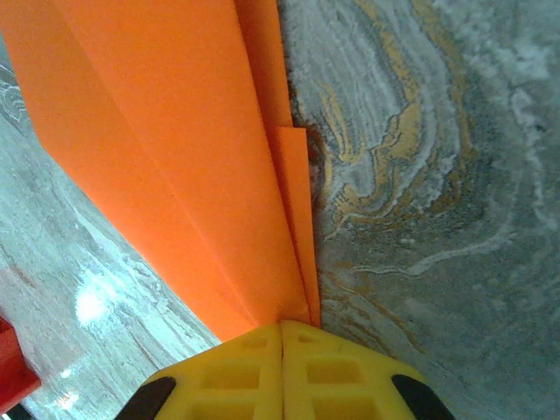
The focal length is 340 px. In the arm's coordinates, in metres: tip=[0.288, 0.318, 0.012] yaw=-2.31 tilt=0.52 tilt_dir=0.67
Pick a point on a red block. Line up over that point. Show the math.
Red block: at (18, 380)
Spot straight below the gripper: (286, 337)
Offset right in the picture: about -0.201 m
Offset up in the picture: about -0.116 m
Picture right, in the arm's axes = (cos(yaw), sin(yaw)) = (cos(-2.31), sin(-2.31)) = (-0.674, -0.739)
Picture up, in the arm's axes = (-sin(yaw), cos(yaw)) = (0.739, -0.674)
Move = offset right * picture right + offset up * picture up = -0.201 * (-0.674, -0.739) + (-0.116) * (0.739, -0.674) = (0.050, 0.227) m
New position = tip + move = (0.288, 0.318) + (0.050, 0.227) = (0.338, 0.545) m
Distance to move = sqrt(0.050^2 + 0.227^2) = 0.232 m
Already lined up (within 0.02 m)? 0.232 >= 0.02, so no
